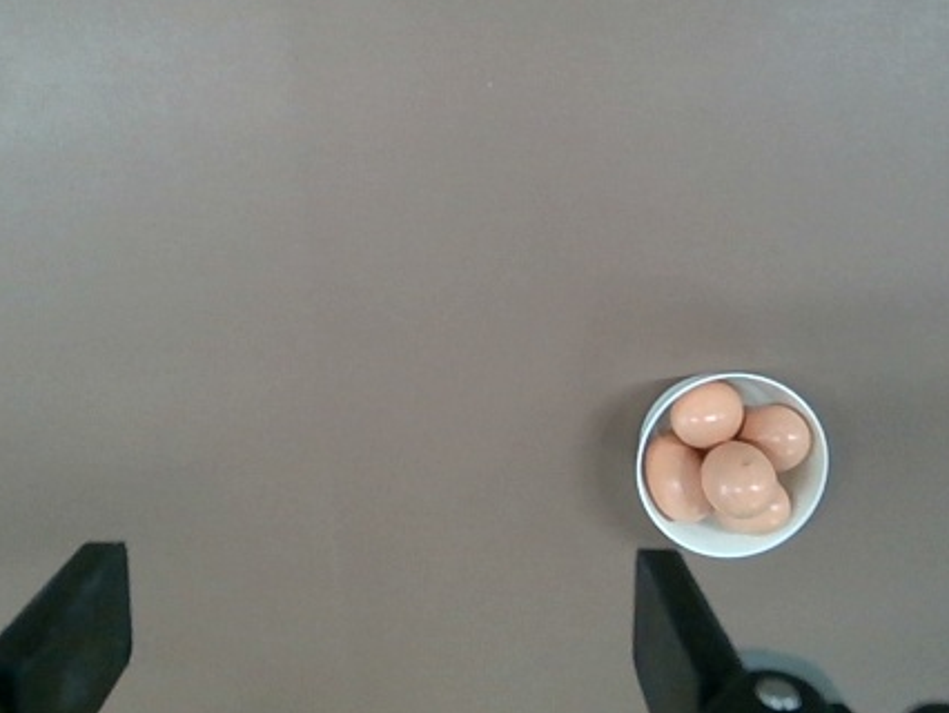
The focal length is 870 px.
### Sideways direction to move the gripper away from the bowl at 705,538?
Left

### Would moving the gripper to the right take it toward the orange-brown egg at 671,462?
Yes

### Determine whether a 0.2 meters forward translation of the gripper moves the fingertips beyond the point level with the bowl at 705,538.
No

